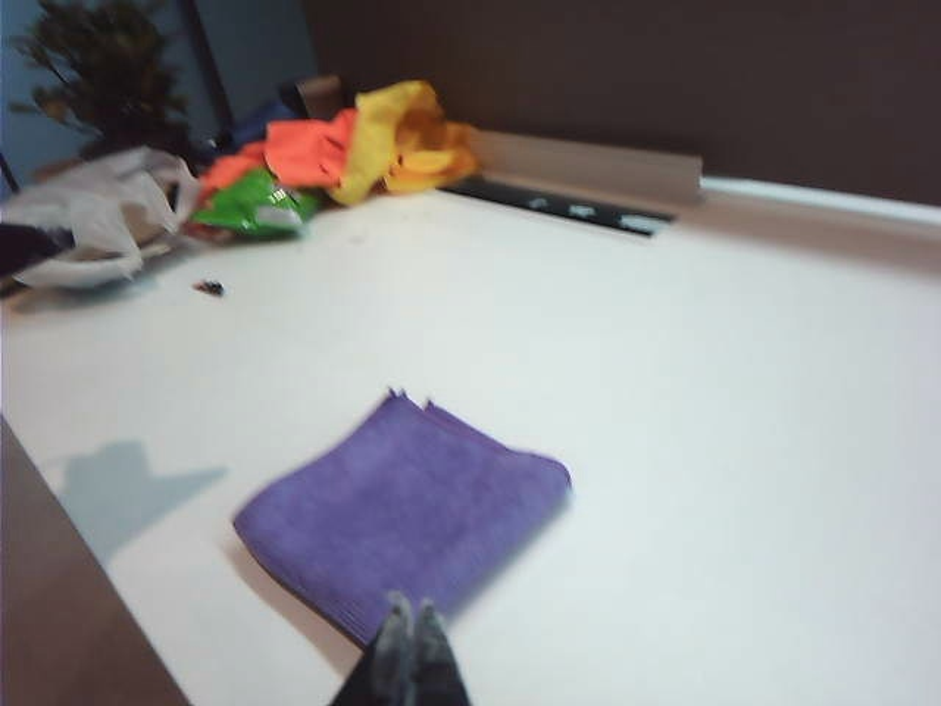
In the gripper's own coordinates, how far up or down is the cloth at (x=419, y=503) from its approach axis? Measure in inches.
down 8.3
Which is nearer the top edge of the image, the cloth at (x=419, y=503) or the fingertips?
the cloth at (x=419, y=503)
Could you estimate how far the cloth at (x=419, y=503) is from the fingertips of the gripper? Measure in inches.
12.6
